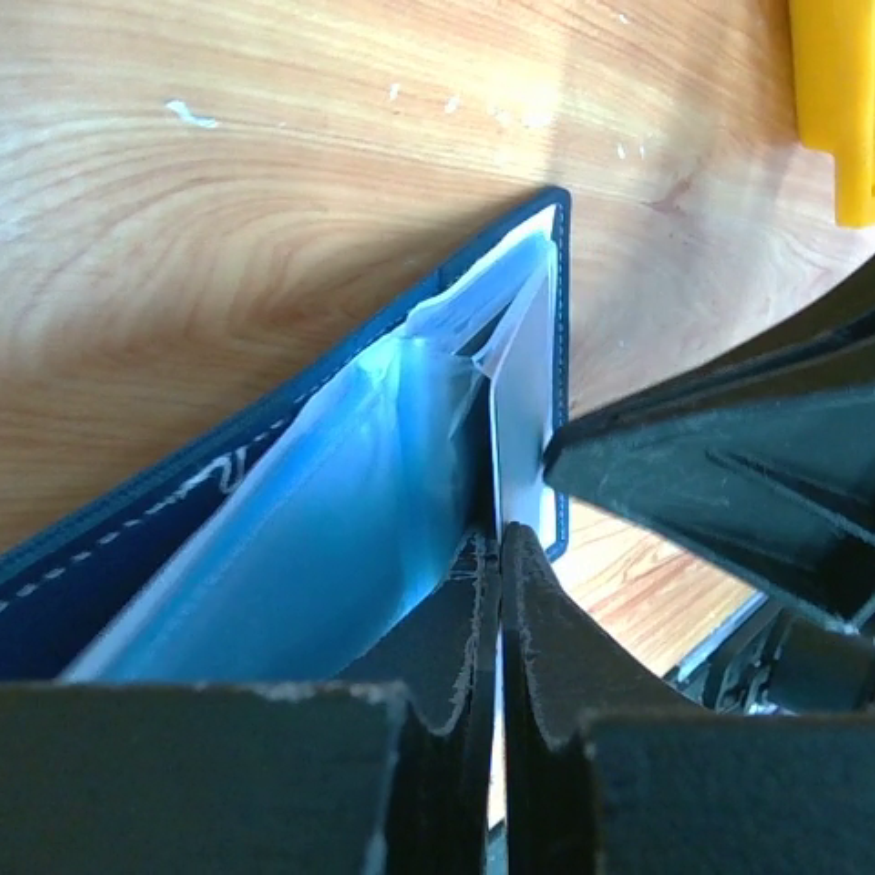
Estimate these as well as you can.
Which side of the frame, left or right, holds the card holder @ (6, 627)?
Left.

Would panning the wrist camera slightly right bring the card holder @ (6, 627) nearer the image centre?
No.

